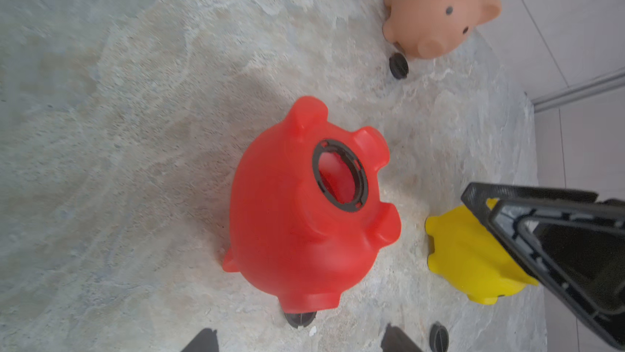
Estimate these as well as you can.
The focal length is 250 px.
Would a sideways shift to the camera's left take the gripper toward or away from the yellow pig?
away from
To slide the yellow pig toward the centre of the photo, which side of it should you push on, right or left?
right
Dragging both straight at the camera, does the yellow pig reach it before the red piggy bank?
no
